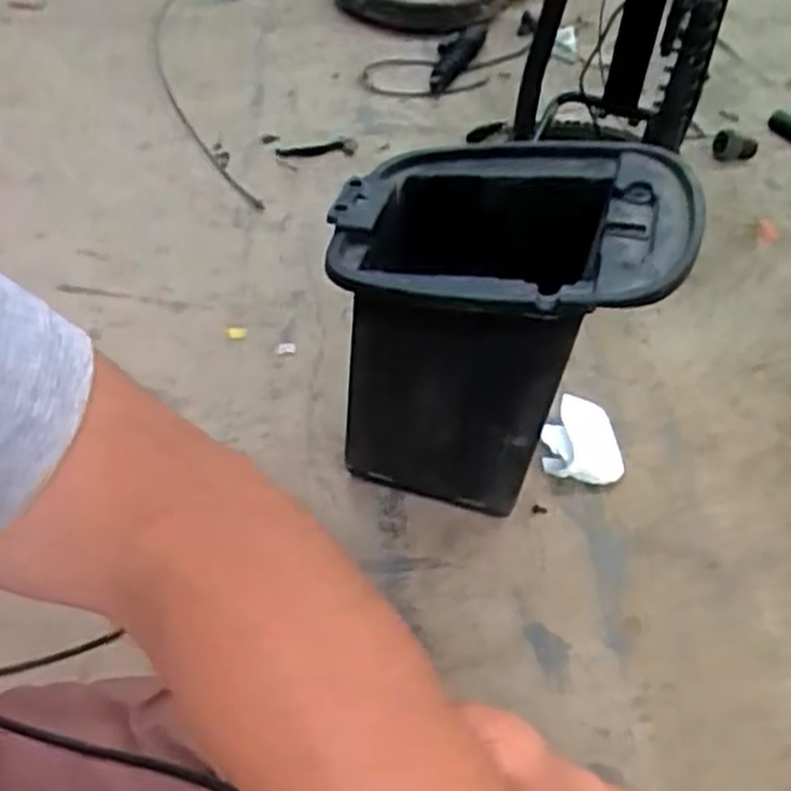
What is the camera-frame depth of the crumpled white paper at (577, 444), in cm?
95.7
